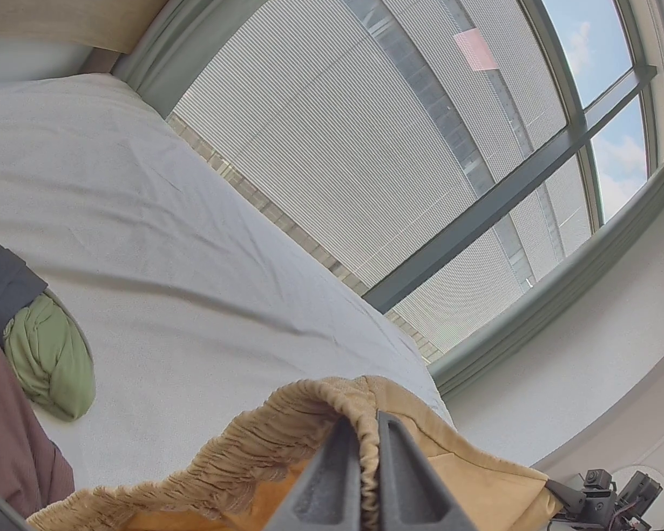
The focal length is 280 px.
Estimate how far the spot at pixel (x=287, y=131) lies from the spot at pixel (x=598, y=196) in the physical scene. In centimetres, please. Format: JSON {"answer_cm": 204.7}
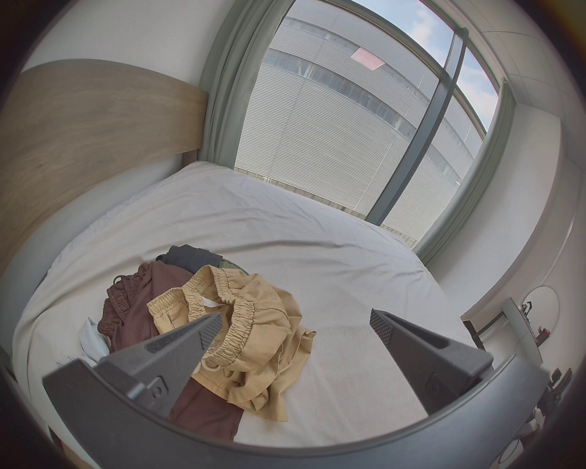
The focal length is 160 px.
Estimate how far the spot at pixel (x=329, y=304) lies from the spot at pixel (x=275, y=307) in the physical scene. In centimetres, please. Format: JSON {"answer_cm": 27.6}
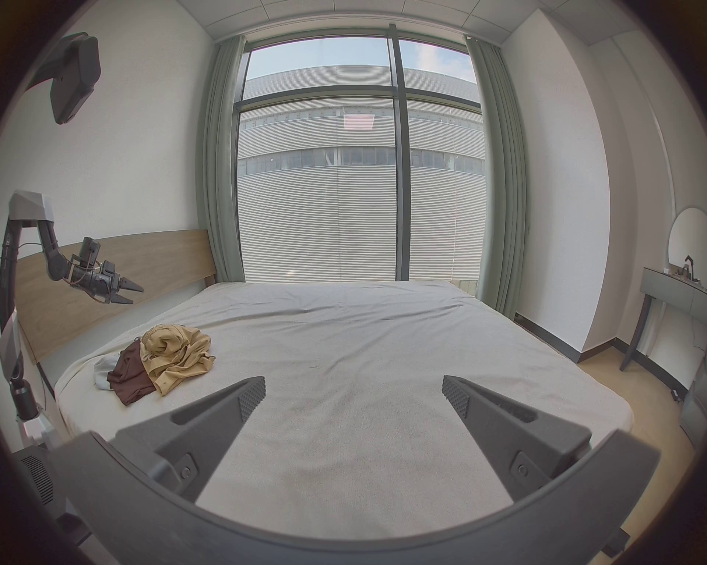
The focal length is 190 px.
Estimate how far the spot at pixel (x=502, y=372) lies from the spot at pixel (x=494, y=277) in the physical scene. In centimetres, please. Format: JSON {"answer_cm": 121.9}
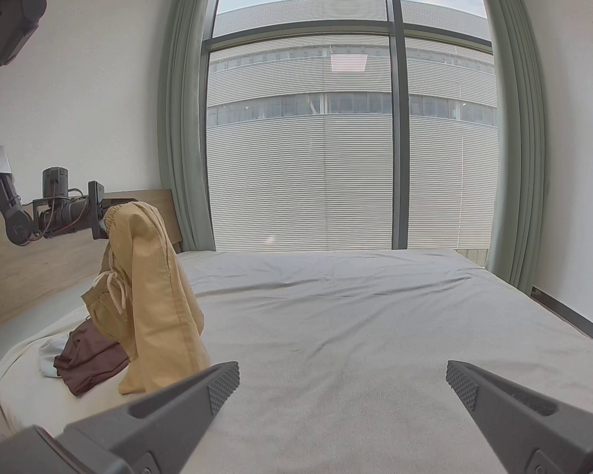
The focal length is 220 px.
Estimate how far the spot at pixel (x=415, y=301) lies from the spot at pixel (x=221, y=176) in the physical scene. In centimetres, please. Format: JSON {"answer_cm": 152.1}
